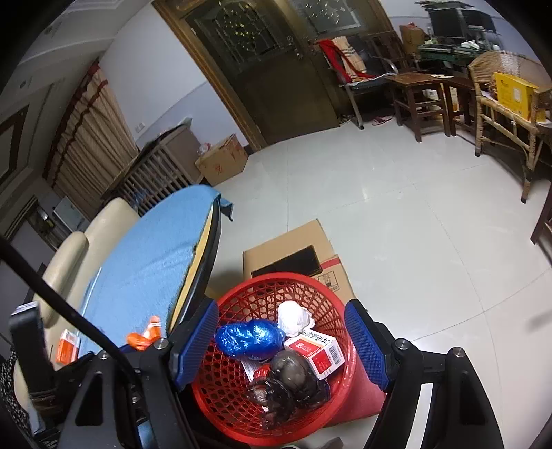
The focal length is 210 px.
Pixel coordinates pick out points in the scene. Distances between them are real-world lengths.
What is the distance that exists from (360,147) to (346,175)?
1.420ft

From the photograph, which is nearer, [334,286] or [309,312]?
[309,312]

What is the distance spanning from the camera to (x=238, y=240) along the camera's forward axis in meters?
1.47

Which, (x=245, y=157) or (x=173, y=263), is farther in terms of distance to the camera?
(x=245, y=157)

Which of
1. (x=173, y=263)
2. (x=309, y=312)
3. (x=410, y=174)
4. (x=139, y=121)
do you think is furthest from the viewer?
(x=139, y=121)

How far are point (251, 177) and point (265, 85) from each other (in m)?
1.12

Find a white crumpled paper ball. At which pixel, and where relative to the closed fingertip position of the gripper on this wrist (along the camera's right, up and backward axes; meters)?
[293, 318], offset (0.022, -0.077, -0.185)

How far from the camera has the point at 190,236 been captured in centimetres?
45.8

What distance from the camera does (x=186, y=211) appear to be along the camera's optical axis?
0.60m

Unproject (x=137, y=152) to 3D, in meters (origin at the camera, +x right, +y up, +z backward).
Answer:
(-2.062, 1.352, -2.402)

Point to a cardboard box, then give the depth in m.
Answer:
(293, 249), 0.537 m

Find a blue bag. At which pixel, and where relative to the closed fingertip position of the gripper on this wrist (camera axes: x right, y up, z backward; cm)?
[247, 338], offset (-4.8, -10.5, -16.6)

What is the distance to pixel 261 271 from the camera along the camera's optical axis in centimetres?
52.9

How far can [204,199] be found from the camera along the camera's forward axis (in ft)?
1.89

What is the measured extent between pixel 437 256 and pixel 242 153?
2389 millimetres

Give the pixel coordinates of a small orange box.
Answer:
(67, 347)

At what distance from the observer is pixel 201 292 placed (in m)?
0.34

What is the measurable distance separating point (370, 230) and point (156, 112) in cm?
285.2

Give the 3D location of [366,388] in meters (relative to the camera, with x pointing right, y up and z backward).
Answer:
(0.138, -0.225, -0.257)

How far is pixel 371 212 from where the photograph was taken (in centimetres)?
108.8

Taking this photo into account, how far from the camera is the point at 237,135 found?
2.39m

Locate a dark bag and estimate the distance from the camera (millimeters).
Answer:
(290, 375), 221 millimeters
